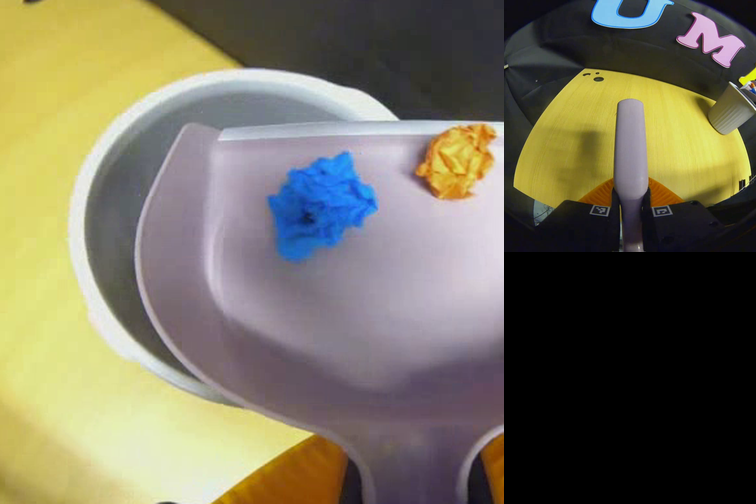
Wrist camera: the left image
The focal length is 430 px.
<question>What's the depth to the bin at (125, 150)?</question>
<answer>268 mm</answer>
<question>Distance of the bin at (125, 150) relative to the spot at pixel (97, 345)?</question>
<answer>258 mm</answer>
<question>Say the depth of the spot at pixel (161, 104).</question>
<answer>260 mm</answer>
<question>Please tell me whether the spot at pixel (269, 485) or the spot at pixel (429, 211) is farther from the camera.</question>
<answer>The spot at pixel (429, 211)</answer>
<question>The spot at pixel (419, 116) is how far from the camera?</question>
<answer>362 mm</answer>
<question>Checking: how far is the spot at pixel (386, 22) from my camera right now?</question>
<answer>287 mm</answer>
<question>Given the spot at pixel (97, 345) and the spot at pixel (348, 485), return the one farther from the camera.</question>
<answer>The spot at pixel (97, 345)</answer>
